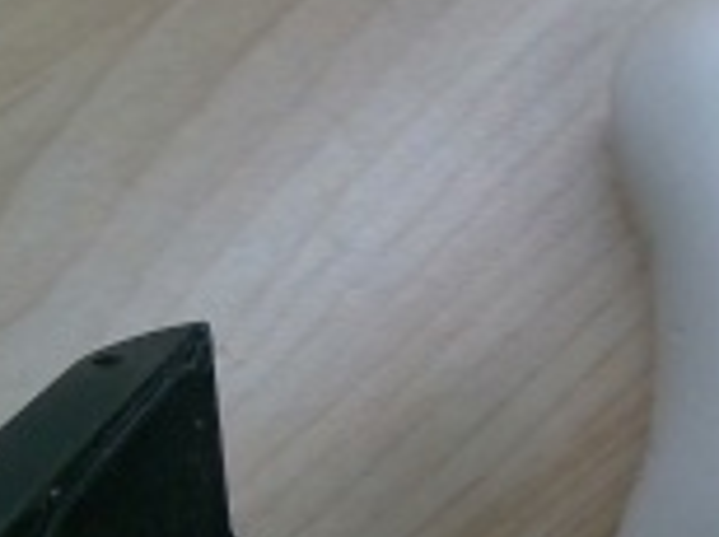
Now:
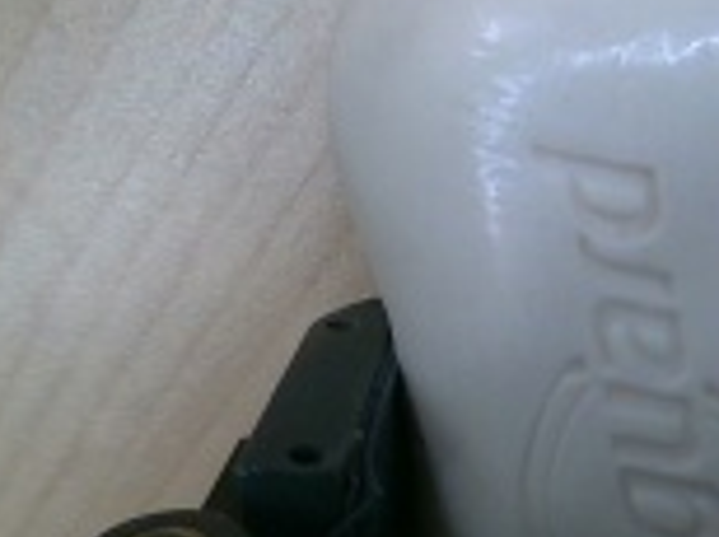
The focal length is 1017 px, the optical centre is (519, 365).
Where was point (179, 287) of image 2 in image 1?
[436, 204]
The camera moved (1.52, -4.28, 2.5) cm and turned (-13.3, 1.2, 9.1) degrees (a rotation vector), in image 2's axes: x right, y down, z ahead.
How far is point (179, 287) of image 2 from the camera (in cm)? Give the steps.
Same point in image 1: (436, 204)
Lens distortion: small
With the camera's turn undone = (436, 204) rotated by (13.3, -1.2, -9.1) degrees = (363, -33)
Parallax in y = -33 - 287 = -320 px
Pixels from centre = -33 - 365 = -398 px
Depth = (focal length · move down - pixels from centre · move ahead) / parallax = (1017 · (-4.28) - (-398) · 2.5) / (-320) = (-4352.76 - (-995)) / (-320) = -3357.76 / (-320) = 10.5 cm
